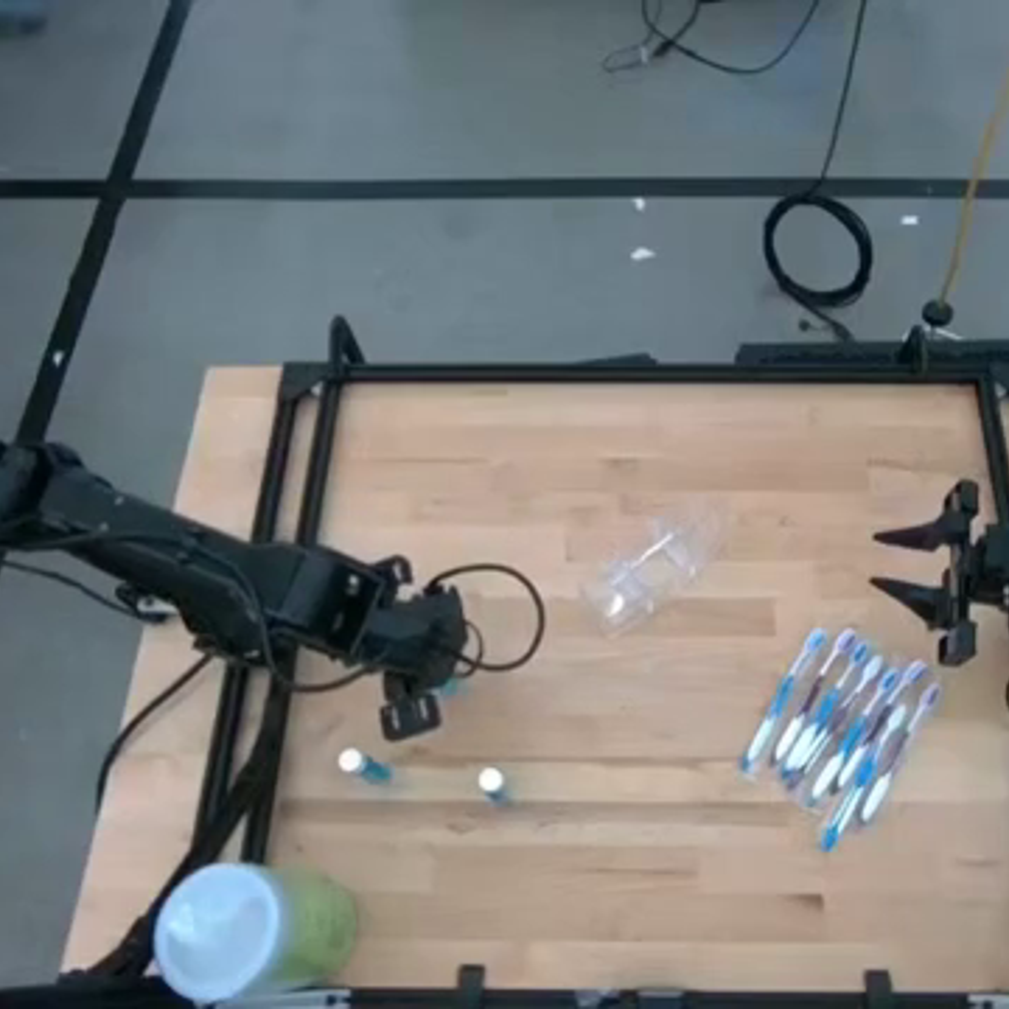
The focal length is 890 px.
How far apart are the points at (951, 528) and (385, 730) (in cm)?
57.7
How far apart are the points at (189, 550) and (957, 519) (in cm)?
69.0
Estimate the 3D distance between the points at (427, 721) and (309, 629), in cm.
18.2
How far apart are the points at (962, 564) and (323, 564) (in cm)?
58.8
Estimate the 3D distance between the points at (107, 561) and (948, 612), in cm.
76.1
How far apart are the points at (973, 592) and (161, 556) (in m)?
0.712
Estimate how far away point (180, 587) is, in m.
0.852
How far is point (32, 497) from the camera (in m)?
0.712
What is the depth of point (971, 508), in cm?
87.6
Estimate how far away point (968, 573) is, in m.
0.876
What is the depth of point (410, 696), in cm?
85.1
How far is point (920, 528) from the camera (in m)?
0.883
